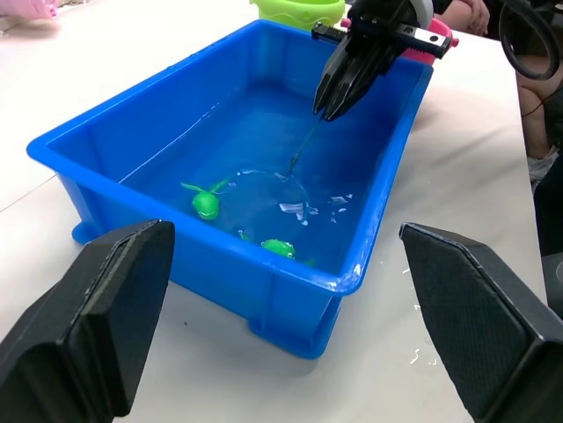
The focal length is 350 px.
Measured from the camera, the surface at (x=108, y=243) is 71 mm away.
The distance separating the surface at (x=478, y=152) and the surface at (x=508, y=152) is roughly 42 mm.
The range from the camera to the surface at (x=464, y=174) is 358 mm.
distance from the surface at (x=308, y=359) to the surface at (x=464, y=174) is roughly 267 mm
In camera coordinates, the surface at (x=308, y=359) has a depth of 204 mm.
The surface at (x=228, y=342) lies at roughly 205 mm from the camera.
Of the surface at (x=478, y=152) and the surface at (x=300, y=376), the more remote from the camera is the surface at (x=478, y=152).
